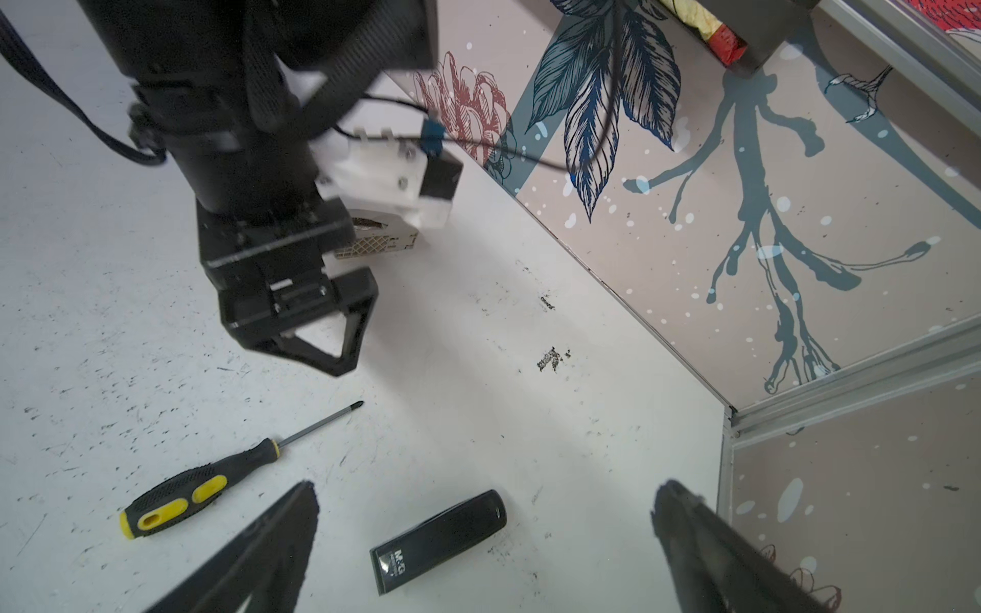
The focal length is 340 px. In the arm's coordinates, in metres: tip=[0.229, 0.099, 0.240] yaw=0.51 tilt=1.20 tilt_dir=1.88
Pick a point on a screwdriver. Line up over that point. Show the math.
Screwdriver: pixel (189, 490)
Going straight down, the gripper lands at: (343, 564)
Gap right in the image ≈ -0.108 m
Gap up in the image ≈ 0.031 m
Image right, in the arm's axes = (cos(yaw), sin(yaw)) = (cos(0.51), sin(0.51)) = (0.873, 0.488)
Image up, in the arm's axes = (-sin(yaw), cos(yaw)) = (-0.488, 0.873)
Move = gap right × image right + gap up × image up = -0.108 × (0.873, 0.488) + 0.031 × (-0.488, 0.873) = (-0.109, -0.026) m
Goal = tip + move = (0.229, 0.099) + (-0.109, -0.026) = (0.120, 0.073) m
Length of the move = √((-0.109)² + (-0.026)²) = 0.112 m
Lined up before moving (within 0.02 m)? 0.112 ≥ 0.02, so no
